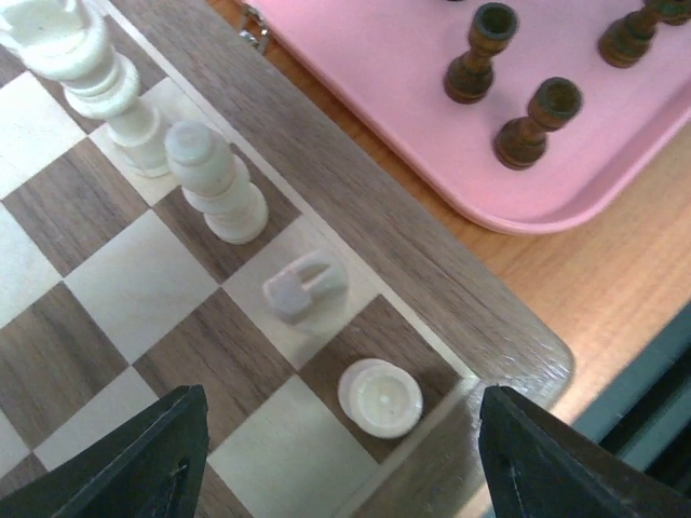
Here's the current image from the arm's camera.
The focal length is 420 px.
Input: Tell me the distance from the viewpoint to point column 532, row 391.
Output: Maybe 10.8 cm.
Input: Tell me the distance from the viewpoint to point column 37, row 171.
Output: Maybe 12.0 cm.
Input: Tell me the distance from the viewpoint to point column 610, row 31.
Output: Maybe 15.2 cm.
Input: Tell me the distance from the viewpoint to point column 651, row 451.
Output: Maybe 14.3 cm.
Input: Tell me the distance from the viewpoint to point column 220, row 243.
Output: Maybe 11.6 cm.
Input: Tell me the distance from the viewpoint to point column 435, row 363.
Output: Maybe 10.9 cm.
